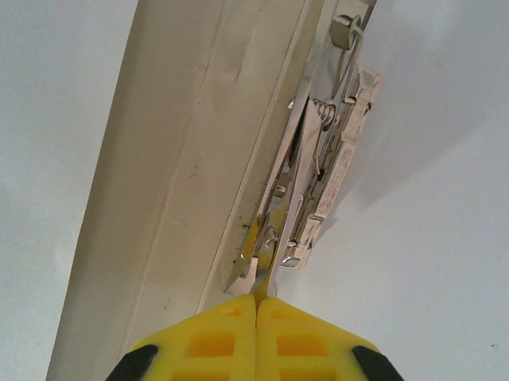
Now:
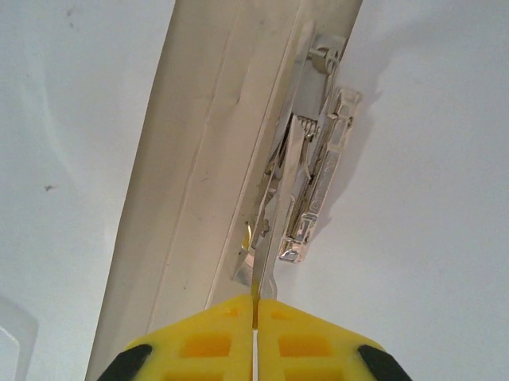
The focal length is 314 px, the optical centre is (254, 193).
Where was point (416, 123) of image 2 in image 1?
[432, 112]
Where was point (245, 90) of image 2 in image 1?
[249, 62]
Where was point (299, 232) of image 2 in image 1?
[304, 235]
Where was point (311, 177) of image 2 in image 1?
[320, 172]
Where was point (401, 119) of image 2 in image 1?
[418, 107]
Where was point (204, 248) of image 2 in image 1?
[192, 259]
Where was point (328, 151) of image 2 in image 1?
[342, 142]
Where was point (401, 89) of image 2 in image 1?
[422, 72]
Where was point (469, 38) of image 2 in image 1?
[494, 18]
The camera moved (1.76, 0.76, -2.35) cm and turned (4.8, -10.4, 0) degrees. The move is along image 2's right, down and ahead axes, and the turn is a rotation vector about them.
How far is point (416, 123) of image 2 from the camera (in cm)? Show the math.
In image 1: (432, 112)
Lens distortion: small
Corrected for the turn = (432, 112) rotated by (-4.8, 10.4, 0) degrees = (512, 131)
Disparity in x = 512 - 416 = 96 px
Pixels from centre = 512 - 254 = 258 px
Depth = (focal length * move right - pixels from centre * move ahead) / disparity = (314 * 1.76 - 258 * (-2.35)) / 96 = (552.64 - (-606.3)) / 96 = 1158.94 / 96 = 12.1 cm
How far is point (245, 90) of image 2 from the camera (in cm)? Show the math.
In image 1: (249, 62)
Lens distortion: small
Corrected for the turn = (249, 62) rotated by (-4.8, 10.4, 0) degrees = (306, 90)
Disparity in x = 306 - 245 = 61 px
Pixels from centre = 306 - 254 = 52 px
Depth = (focal length * move right - pixels from centre * move ahead) / disparity = (314 * 1.76 - 52 * (-2.35)) / 61 = (552.64 - (-122.2)) / 61 = 674.84 / 61 = 11.1 cm
